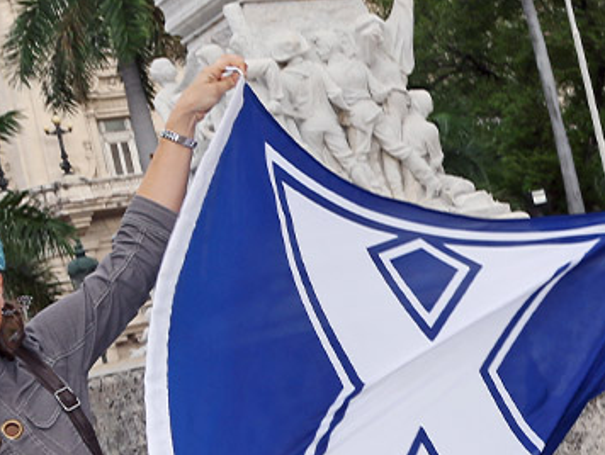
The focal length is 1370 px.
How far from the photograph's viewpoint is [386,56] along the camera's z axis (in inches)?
332

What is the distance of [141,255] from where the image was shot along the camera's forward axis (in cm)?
324

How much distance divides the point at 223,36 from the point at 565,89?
100 feet

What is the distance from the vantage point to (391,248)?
3692mm

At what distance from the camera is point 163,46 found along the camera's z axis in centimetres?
2823

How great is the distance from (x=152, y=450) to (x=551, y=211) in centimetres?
3434

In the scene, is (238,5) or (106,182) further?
(106,182)

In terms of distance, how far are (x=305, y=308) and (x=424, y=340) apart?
1.33 ft

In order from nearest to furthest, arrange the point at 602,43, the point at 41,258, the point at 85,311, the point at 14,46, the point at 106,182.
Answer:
the point at 85,311 → the point at 41,258 → the point at 14,46 → the point at 602,43 → the point at 106,182

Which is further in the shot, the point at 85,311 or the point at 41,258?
the point at 41,258

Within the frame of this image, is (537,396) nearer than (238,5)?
Yes

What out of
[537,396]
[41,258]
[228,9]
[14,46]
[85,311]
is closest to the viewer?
[85,311]

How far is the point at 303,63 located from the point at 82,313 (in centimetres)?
511

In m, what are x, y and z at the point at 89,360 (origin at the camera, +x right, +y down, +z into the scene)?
(-0.48, 0.30, 3.10)

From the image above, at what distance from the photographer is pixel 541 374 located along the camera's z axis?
373cm

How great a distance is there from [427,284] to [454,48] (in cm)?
3420

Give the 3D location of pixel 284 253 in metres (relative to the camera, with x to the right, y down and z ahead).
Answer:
(-0.04, 0.07, 3.43)

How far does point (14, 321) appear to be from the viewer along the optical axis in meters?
2.98

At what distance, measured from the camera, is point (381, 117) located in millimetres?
8340

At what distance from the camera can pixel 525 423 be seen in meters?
3.65

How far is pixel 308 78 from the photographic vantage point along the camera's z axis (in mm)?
8127

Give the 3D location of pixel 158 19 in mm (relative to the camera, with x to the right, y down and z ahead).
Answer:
(-2906, -4216, 27800)

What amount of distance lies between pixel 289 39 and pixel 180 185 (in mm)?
4598
